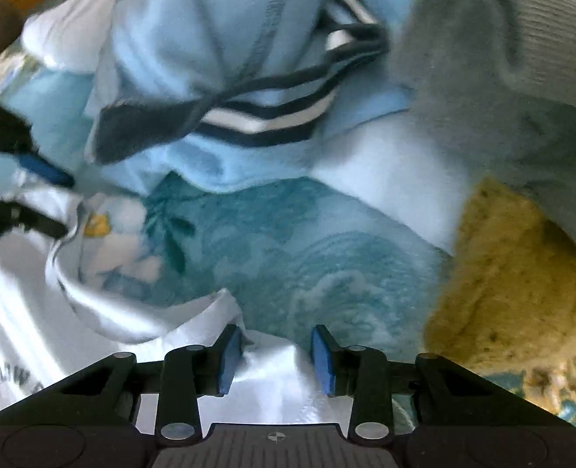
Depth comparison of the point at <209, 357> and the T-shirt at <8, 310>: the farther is the T-shirt at <8, 310>.
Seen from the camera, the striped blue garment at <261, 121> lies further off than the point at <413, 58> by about 0.9 in.
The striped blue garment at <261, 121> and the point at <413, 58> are 2.7 in apart.
